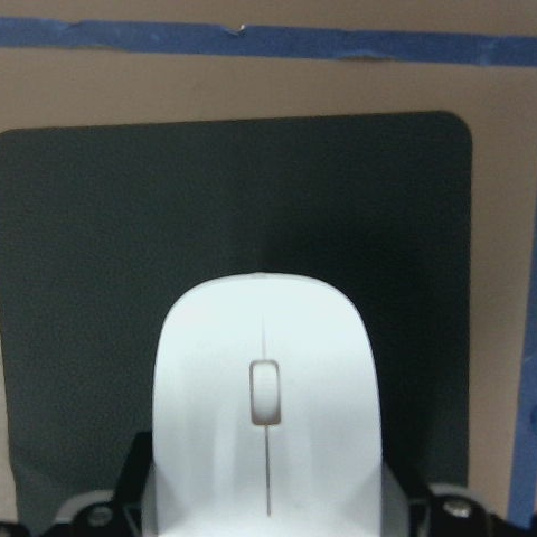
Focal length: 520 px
In the robot's wrist image, does the tool tip move up or down to aim at the mouse?
Answer: up
